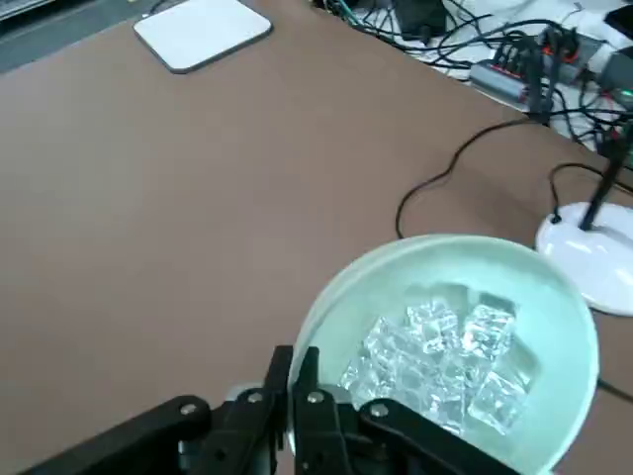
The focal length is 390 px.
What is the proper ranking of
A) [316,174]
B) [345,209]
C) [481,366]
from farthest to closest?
[316,174] → [345,209] → [481,366]

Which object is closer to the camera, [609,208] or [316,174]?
[609,208]

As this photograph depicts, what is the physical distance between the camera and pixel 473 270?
0.156 meters

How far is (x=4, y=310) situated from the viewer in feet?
1.577

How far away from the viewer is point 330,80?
0.677 m

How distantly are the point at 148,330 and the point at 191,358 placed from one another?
68mm

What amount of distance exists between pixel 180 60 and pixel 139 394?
669 mm

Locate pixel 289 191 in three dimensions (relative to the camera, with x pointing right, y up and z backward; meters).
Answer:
(-0.040, 0.071, -0.533)

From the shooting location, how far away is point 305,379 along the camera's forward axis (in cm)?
12.3

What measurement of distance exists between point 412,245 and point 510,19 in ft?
2.590

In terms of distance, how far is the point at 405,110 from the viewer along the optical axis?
60.1 cm

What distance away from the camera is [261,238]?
1.611 ft

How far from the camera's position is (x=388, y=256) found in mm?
141

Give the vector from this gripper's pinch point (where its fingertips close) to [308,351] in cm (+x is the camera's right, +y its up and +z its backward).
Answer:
(0.5, 1.0, 1.4)

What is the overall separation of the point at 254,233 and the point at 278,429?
393 millimetres

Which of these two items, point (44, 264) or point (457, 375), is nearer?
point (457, 375)

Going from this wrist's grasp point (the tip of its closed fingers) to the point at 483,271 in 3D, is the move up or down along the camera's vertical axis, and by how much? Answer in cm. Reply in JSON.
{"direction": "up", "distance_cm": 3.9}

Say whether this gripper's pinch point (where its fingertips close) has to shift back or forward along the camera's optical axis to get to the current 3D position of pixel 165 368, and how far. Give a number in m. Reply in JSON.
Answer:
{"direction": "forward", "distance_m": 0.250}

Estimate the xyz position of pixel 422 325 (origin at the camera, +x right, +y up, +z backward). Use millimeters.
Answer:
(46, -36, -170)

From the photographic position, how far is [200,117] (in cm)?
66.7

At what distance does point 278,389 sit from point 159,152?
1.952 ft

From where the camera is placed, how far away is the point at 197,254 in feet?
1.608

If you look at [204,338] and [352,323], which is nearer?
[352,323]

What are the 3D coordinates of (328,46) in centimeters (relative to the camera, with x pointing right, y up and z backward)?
(2.1, 38.5, -74.6)

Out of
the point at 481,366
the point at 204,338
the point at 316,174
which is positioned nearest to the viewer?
the point at 481,366

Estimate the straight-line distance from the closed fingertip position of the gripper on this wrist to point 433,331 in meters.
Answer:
0.062

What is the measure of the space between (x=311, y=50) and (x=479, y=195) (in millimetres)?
464
